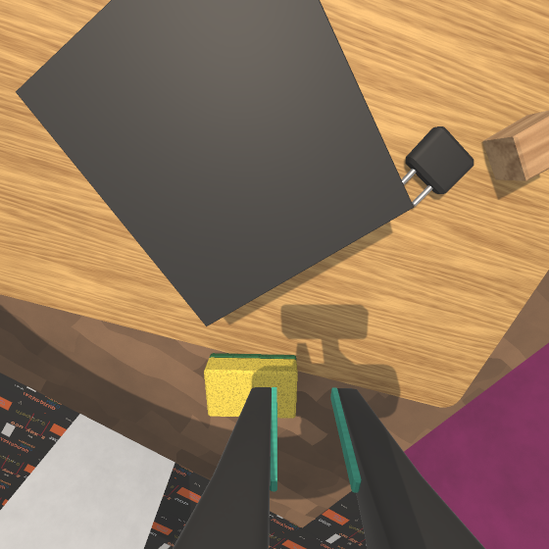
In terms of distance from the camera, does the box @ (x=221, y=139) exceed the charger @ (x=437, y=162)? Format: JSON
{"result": false}
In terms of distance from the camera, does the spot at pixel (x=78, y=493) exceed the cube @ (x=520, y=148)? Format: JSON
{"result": true}
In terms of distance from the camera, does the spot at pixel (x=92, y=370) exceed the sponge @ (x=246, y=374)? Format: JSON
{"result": true}
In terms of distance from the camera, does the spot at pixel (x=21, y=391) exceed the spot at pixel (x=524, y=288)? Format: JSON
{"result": true}
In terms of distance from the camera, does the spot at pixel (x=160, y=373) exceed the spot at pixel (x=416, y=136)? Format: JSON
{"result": true}
